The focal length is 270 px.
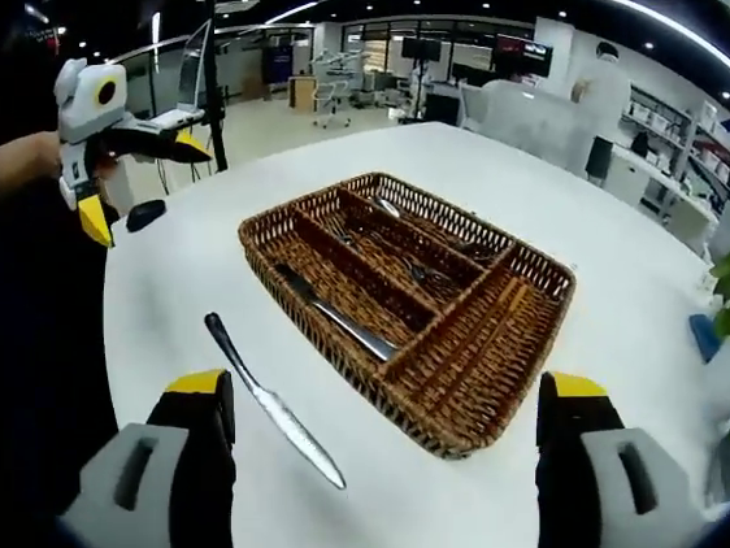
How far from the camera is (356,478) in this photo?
175mm

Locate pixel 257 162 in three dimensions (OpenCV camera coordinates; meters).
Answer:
(-0.271, -0.270, 0.607)

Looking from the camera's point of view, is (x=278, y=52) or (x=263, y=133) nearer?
(x=263, y=133)

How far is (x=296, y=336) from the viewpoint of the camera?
272 millimetres

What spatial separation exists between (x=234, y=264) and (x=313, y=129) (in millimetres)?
3709

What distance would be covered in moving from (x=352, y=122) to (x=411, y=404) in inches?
166.75

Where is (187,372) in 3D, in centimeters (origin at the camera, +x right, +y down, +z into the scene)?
(-18.4, 10.4, 22.8)

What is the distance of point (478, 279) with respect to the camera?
0.860 feet

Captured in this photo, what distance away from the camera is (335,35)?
4.75 meters

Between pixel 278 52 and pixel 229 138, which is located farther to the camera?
pixel 278 52

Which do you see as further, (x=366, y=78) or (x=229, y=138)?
(x=366, y=78)

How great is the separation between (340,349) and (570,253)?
41.5 cm

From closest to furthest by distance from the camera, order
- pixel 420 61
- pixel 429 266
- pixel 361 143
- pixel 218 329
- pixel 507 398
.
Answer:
pixel 507 398
pixel 218 329
pixel 429 266
pixel 361 143
pixel 420 61

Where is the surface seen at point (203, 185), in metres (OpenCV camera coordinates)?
(-0.374, -0.194, 0.526)

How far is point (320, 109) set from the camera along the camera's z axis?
12.436ft

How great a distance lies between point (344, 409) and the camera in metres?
0.22

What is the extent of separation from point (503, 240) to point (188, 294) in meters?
0.41

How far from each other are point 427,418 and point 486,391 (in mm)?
89

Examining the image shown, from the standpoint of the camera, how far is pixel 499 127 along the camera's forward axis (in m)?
0.87

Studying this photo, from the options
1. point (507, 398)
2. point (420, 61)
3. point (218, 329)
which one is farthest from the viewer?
point (420, 61)

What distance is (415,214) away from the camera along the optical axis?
42.2cm

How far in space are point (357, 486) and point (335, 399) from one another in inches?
3.30

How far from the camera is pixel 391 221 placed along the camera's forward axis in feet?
1.16
